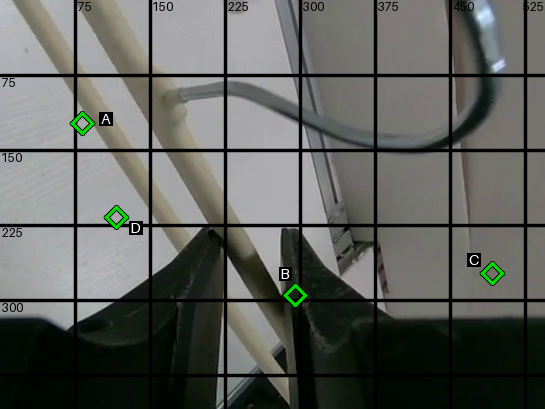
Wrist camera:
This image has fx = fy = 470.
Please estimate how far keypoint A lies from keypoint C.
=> Approximately 574mm
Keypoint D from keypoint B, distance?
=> Approximately 325mm
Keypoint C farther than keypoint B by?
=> Approximately 573mm
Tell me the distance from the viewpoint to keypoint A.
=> Approximately 362mm
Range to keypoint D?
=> Approximately 390mm
